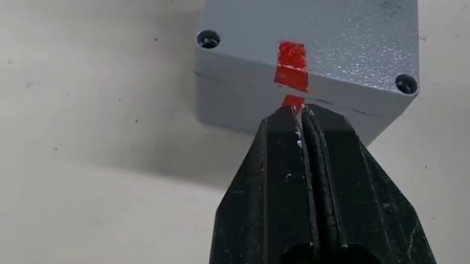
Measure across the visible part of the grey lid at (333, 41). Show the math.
Real span ≈ 7.4 cm
Edge pixels: (203, 12), (419, 61)
Span in pixels = √((419 − 203)² + (61 − 12)²) = 221 px
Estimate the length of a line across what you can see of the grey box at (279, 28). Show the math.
Real span ≈ 7.4 cm
Edge pixels: (203, 13), (419, 56)
Span in pixels = √((419 − 203)² + (56 − 13)²) = 220 px
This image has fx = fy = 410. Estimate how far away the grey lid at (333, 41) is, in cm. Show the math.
Distance from the camera = focal length × real span ÷ span in pixels = 410 × 7.4 ÷ 221 = 13.7 cm
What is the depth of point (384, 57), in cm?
13.8
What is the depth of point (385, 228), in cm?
6.2
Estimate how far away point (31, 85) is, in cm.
17.3
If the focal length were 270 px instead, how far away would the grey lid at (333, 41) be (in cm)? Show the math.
Distance from the camera = focal length × real span ÷ span in pixels = 270 × 7.4 ÷ 221 = 9.0 cm
